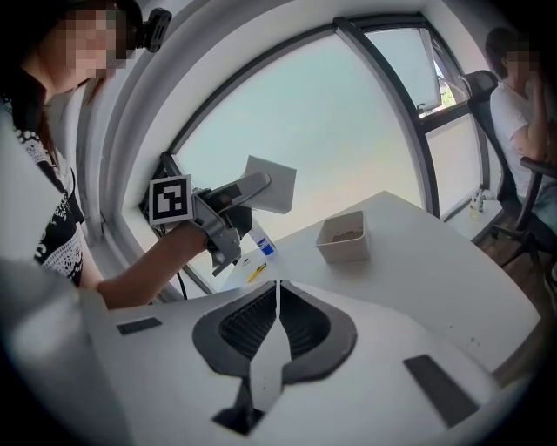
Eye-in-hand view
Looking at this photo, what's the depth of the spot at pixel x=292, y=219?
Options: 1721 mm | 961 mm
961 mm

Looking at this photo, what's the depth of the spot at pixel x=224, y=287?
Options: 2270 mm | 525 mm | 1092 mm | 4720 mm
525 mm

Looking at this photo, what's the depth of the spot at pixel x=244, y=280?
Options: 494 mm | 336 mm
494 mm

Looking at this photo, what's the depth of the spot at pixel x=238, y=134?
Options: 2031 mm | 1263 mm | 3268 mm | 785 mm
785 mm

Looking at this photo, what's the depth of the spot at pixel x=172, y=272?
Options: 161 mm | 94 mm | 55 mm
161 mm

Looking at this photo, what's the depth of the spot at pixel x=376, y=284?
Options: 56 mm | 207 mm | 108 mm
207 mm

